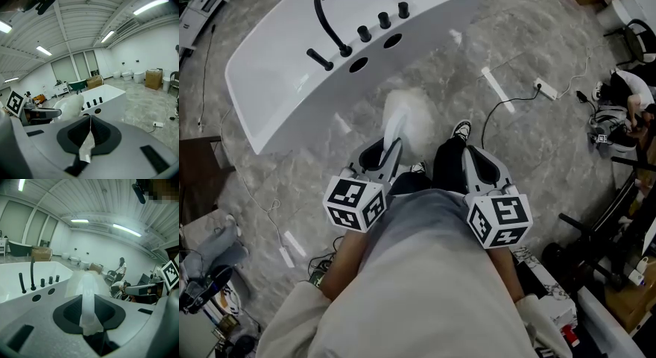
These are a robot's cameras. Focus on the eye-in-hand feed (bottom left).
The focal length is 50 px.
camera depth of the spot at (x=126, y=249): 2.67m
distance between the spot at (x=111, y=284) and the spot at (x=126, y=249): 2.16m
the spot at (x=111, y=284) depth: 2.66m
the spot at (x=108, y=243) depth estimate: 3.02m
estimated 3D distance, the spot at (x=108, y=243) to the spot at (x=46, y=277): 3.44m
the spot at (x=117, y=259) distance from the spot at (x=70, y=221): 4.05m
